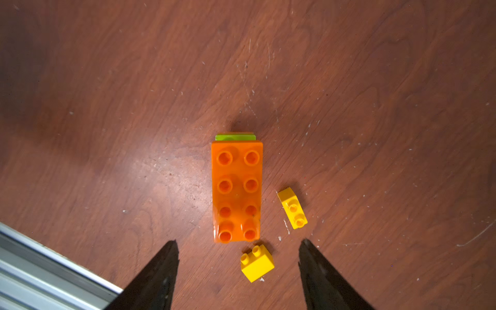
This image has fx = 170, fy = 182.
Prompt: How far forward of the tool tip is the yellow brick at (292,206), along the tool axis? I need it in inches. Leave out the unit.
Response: 2.7

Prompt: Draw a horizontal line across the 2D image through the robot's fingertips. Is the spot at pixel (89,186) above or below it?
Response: above

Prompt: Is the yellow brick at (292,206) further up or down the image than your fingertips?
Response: up

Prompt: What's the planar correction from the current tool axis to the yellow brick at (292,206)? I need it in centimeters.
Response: 5.0 right, then 3.3 down

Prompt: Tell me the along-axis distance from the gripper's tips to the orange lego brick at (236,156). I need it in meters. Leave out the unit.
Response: 0.036

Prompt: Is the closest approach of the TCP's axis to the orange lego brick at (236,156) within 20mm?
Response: no

